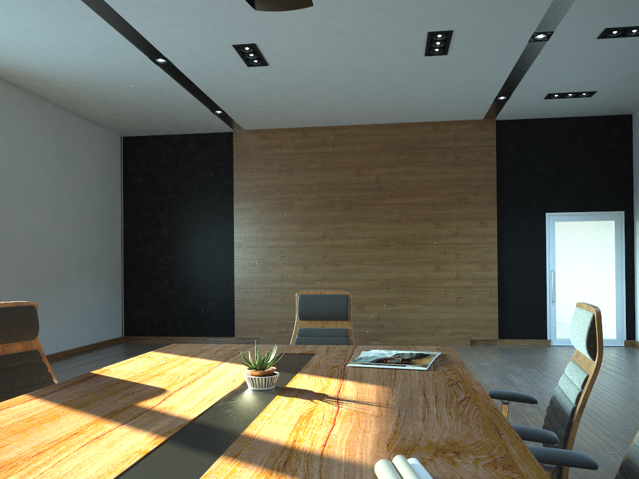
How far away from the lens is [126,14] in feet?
17.2

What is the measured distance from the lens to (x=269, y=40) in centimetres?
587

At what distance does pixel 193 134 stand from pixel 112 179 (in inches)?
64.1

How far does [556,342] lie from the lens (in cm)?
898

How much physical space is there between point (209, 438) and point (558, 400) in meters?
1.55

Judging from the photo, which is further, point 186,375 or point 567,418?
point 186,375

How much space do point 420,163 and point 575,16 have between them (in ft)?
13.0

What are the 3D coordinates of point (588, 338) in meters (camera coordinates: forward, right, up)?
(2.11, 1.03, -0.28)

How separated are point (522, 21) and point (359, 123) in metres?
3.99

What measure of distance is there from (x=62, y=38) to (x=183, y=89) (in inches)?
73.6

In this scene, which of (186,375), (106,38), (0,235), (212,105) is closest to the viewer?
(186,375)

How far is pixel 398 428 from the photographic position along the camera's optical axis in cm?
165

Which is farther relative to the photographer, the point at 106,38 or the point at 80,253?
the point at 80,253

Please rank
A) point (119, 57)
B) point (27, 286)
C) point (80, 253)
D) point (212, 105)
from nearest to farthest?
point (119, 57) → point (27, 286) → point (212, 105) → point (80, 253)

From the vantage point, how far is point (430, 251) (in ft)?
30.0

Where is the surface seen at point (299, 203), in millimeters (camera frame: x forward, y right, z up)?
(9465, -347, 1063)

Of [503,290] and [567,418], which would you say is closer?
[567,418]

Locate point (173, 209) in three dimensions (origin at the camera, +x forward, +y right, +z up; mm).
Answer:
(9877, -2615, 997)

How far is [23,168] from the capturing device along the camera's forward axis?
24.2ft

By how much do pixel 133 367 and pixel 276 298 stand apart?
22.2 ft

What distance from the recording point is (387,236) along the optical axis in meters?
9.25

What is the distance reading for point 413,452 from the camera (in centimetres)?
144

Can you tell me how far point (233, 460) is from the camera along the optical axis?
1386 mm
